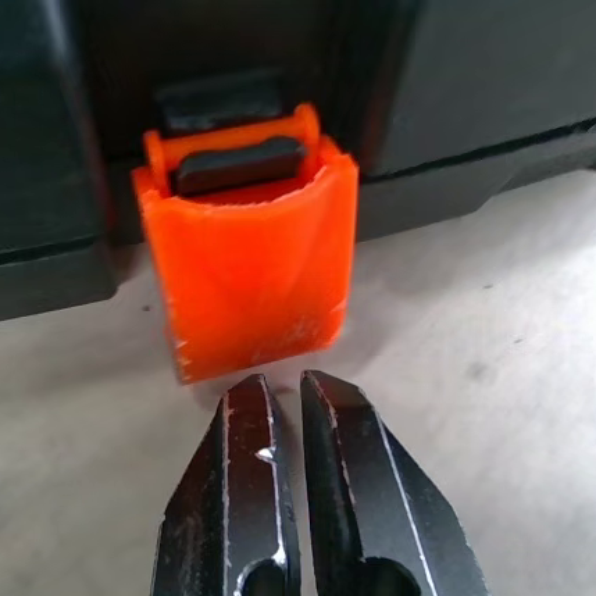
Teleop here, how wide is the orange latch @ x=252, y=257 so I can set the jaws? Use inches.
1.2 inches
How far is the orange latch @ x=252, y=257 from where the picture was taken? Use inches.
3.1 inches
